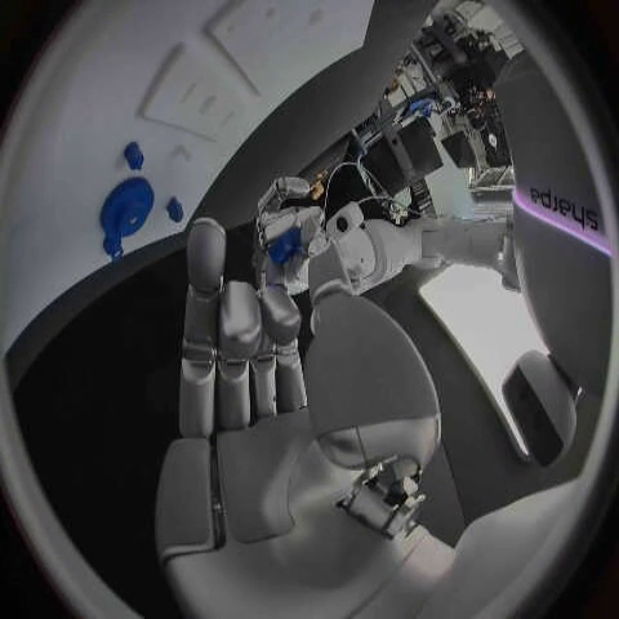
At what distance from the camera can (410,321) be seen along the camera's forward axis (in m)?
2.05

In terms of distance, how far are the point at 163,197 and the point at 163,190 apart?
0.040 ft

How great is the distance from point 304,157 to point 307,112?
0.27m

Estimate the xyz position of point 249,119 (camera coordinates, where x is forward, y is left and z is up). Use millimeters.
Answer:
(170, 71, 199)

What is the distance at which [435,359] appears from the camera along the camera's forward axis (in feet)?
5.25

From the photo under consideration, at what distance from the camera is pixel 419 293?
2121mm

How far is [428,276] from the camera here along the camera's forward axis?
2.20 metres

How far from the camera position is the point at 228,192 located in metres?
0.32

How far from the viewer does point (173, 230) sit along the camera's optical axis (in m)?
0.23

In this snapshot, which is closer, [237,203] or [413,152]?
[237,203]

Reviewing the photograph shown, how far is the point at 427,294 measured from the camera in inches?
79.41

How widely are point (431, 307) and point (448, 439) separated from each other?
1265 millimetres

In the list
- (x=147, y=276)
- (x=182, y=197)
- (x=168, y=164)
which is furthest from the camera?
(x=147, y=276)

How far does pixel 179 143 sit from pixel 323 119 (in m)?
0.35

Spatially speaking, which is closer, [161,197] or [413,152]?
[161,197]

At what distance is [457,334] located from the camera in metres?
1.49

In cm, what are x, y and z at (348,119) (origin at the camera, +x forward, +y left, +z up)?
(41.3, -14.0, 47.8)

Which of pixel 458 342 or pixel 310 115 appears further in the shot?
pixel 458 342

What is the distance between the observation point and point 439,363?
1.55 m

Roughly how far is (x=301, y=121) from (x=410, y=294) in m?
2.54

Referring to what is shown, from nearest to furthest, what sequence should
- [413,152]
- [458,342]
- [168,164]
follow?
[168,164] → [413,152] → [458,342]

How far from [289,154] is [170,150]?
1.155ft

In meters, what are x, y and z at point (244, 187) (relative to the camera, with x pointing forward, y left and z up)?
(0.366, 0.143, 0.234)
